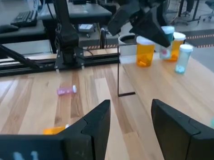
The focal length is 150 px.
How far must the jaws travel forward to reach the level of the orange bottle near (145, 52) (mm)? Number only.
247
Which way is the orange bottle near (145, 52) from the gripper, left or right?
right
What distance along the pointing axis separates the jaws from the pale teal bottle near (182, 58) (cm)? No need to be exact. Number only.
23
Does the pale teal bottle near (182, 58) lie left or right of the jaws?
right
